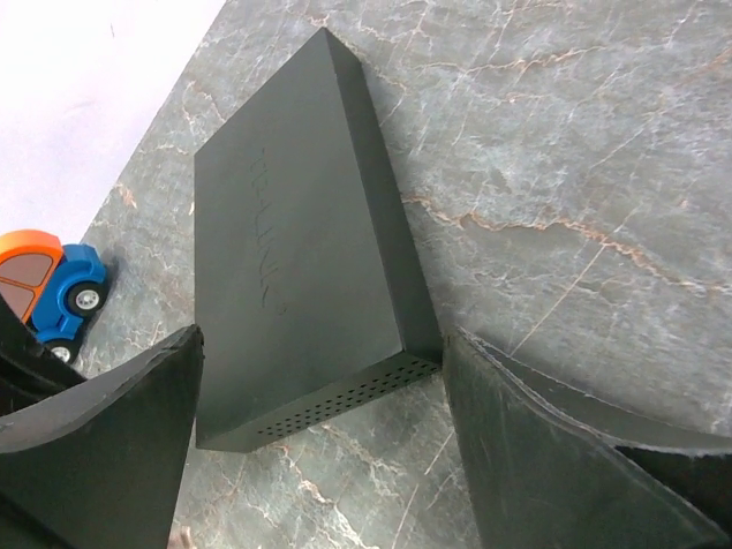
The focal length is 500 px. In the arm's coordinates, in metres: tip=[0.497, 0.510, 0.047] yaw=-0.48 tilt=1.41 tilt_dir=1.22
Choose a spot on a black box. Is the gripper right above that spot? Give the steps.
Black box: pixel (316, 320)
Going straight down, the gripper lands at: (338, 342)
Offset right in the picture ≈ -0.010 m
Offset up in the picture ≈ 0.011 m
Picture right, in the arm's axes = (cos(yaw), sin(yaw)) = (cos(-0.48), sin(-0.48)) = (0.887, -0.462)
Picture up, in the arm's axes = (-sin(yaw), cos(yaw)) = (0.462, 0.887)
Move = offset right * picture right + offset up * picture up = -0.010 * (0.887, -0.462) + 0.011 * (0.462, 0.887) = (-0.004, 0.014) m
Goal = tip + move = (0.497, 0.510) + (-0.004, 0.014) = (0.493, 0.524) m
Distance to move = sqrt((-0.004)^2 + 0.014^2) = 0.015 m
Lined up (within 0.02 m)? 0.015 < 0.02, so yes
